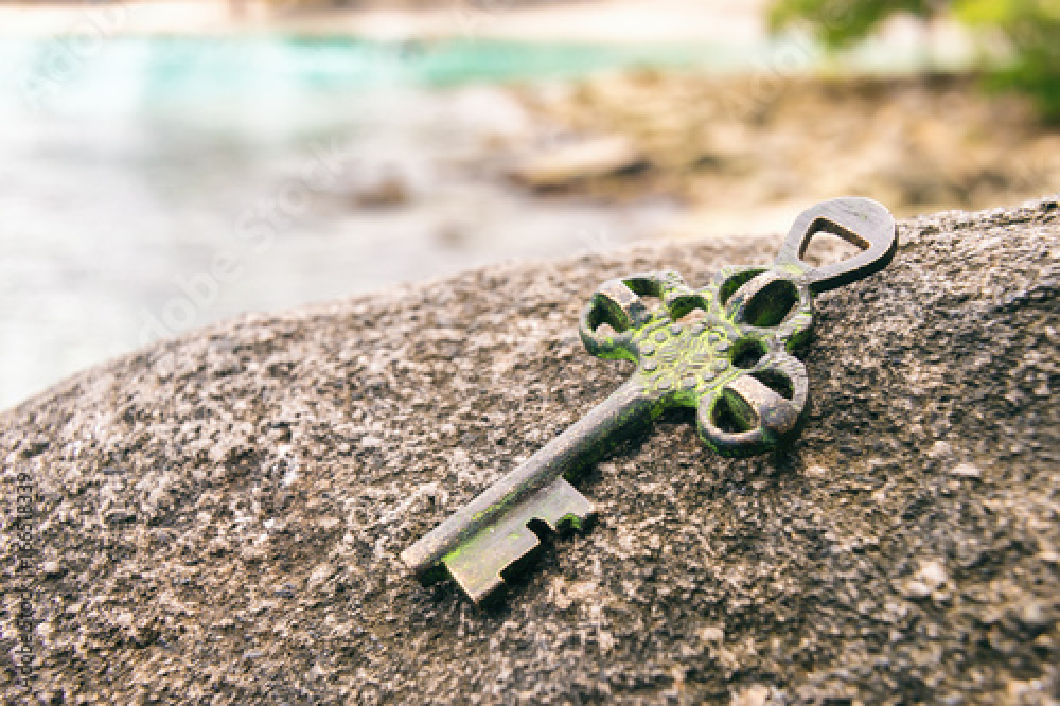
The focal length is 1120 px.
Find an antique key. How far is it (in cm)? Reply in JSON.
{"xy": [668, 372], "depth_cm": 24.2}
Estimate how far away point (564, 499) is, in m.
0.231
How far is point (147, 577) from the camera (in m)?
0.242
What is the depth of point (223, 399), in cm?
27.6
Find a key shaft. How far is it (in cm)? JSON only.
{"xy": [535, 488], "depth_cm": 23.2}
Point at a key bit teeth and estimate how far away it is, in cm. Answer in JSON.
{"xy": [514, 539], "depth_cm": 22.7}
